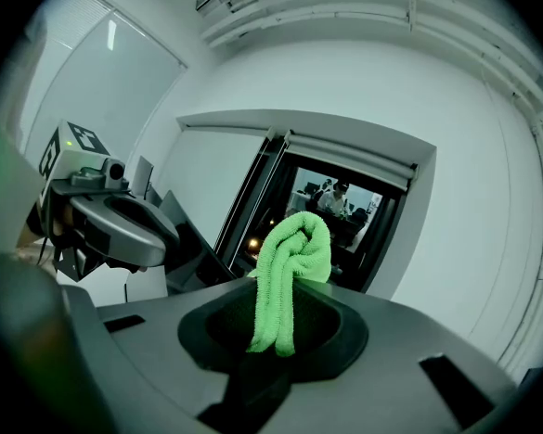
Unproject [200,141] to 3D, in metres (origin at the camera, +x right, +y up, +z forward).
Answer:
(-0.659, 0.692, 1.124)

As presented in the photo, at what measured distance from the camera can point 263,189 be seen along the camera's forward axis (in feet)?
2.837

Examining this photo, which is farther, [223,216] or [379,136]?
[223,216]

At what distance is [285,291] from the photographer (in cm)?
8.9

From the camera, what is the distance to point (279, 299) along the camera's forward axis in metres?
0.089

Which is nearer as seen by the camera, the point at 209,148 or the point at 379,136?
the point at 379,136

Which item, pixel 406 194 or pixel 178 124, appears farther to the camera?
pixel 178 124

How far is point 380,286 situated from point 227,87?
1.646 meters

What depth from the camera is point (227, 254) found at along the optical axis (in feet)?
2.983

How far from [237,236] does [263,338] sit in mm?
841

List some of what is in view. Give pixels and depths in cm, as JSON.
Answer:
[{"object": "cloth", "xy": [291, 274], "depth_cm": 9.1}]

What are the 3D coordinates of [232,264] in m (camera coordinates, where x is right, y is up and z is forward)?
(-0.262, -0.321, 0.904)

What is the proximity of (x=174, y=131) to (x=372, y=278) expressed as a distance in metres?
2.201

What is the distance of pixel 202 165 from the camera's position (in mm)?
1035

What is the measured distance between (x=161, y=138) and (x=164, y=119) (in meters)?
0.225

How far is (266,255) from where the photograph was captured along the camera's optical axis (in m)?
0.093

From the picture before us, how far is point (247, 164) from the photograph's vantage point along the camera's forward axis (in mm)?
844

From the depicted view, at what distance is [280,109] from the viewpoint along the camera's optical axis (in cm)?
61.0
